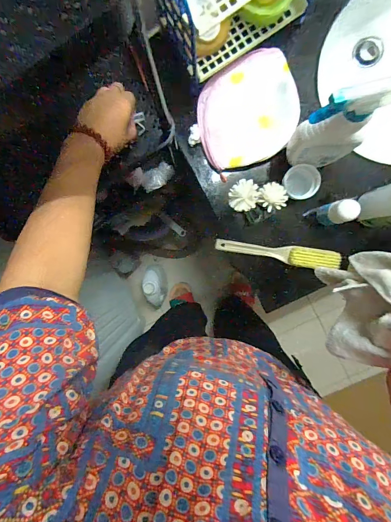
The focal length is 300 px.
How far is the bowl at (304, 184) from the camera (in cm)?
54.7
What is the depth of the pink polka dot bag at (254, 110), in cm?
54.3
